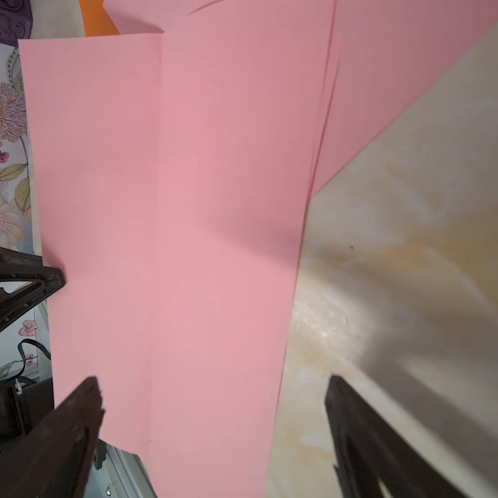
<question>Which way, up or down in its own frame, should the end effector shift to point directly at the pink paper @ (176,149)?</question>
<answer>Up</answer>
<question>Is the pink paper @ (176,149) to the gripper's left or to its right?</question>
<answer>Left</answer>
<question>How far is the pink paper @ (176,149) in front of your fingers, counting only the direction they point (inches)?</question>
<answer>4.1 in</answer>
